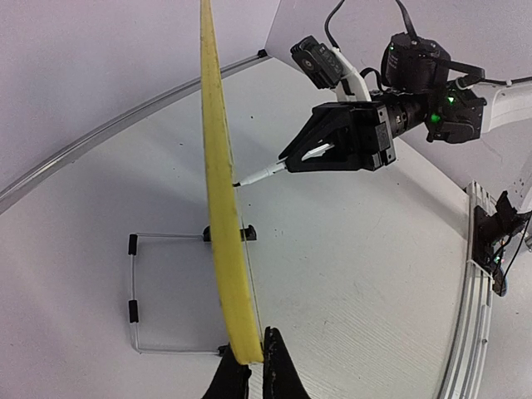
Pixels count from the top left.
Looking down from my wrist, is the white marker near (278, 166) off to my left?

nope

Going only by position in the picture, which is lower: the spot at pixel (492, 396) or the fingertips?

the spot at pixel (492, 396)

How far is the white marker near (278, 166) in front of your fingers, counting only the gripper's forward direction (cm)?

~19.4 centimeters

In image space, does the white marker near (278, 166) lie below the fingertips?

nope

